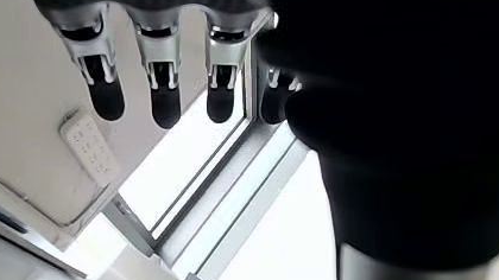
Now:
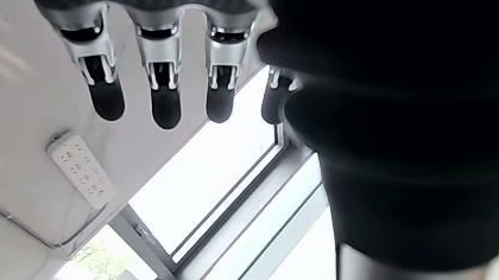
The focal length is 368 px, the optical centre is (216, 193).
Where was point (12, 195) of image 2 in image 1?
[28, 176]
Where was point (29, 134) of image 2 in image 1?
[43, 115]
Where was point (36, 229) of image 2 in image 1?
[48, 209]
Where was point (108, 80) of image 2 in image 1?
on the gripper
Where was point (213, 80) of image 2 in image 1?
on the gripper
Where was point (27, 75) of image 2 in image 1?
[43, 57]
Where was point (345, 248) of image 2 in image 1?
on the gripper
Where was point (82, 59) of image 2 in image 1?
on the gripper
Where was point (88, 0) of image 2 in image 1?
on the gripper
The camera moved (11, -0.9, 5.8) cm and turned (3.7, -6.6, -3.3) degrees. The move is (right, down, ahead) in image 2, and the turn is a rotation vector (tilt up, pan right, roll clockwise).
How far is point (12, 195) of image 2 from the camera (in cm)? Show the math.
In image 1: (28, 176)
Lens distortion: small
With the camera's turn undone = (28, 176) rotated by (-3.7, 6.6, 3.3) degrees = (79, 191)
Shift in x = 79 - 12 = 67 px
Pixels from centre = 79 - 216 = -137 px
Depth = (focal length * move right - pixels from centre * move ahead) / shift = (368 * 11 - (-137) * 5.8) / 67 = (4048 - (-794.6)) / 67 = 4842.6 / 67 = 72.3 cm
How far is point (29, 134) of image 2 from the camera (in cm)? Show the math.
In image 1: (43, 115)
Lens distortion: small
With the camera's turn undone = (43, 115) rotated by (-3.7, 6.6, 3.3) degrees = (98, 134)
Shift in x = 98 - 29 = 69 px
Pixels from centre = 98 - 216 = -118 px
Depth = (focal length * move right - pixels from centre * move ahead) / shift = (368 * 11 - (-118) * 5.8) / 69 = (4048 - (-684.4)) / 69 = 4732.4 / 69 = 68.6 cm
